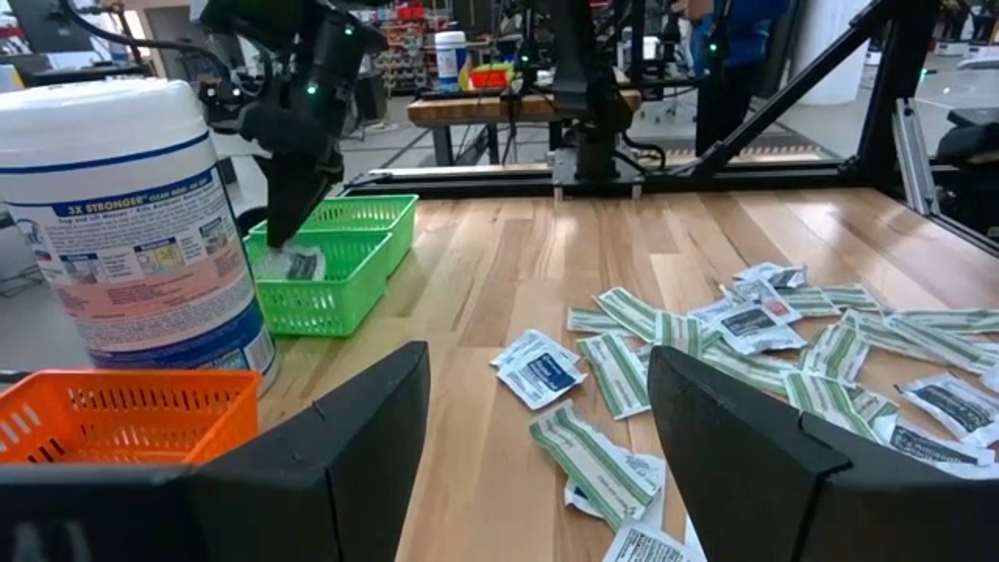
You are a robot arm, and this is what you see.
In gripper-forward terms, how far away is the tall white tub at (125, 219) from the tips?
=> about 173 mm
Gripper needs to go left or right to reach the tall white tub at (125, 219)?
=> left
